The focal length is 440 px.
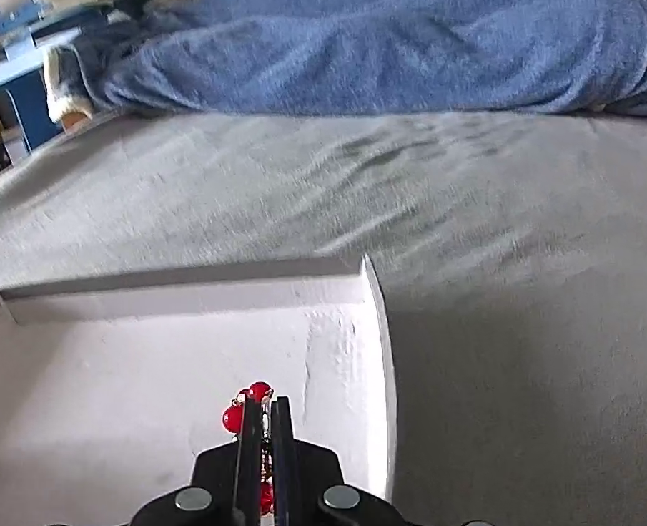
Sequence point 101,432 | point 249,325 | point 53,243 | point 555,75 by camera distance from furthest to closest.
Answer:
point 555,75
point 53,243
point 249,325
point 101,432

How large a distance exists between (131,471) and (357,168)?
1.222 feet

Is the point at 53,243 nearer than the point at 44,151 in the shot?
Yes

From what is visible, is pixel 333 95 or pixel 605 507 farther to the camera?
pixel 333 95

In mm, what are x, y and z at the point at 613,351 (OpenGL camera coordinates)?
(176, -47, -218)

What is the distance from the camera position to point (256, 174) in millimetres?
484

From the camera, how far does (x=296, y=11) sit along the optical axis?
888mm

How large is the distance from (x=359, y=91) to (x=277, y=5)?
1.241ft

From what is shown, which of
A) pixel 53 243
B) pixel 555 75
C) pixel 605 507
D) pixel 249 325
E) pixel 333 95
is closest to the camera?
pixel 605 507

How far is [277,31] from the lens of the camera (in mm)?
793

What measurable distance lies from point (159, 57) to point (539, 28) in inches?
29.36

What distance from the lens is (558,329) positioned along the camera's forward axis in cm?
24.1

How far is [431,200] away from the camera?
393mm

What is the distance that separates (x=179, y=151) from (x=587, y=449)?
0.618 metres

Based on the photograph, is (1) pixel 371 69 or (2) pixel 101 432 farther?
(1) pixel 371 69

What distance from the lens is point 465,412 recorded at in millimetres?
200

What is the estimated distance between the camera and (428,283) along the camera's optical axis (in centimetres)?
29.4

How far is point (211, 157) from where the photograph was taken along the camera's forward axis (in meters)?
0.564

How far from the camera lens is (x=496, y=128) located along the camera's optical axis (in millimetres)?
590

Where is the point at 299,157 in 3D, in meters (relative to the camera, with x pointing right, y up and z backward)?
(-0.028, 0.129, -0.527)

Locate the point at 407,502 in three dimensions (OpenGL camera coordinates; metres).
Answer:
(0.038, -0.099, -0.163)

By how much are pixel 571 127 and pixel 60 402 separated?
2.389 feet

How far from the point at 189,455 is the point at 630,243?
36.8cm
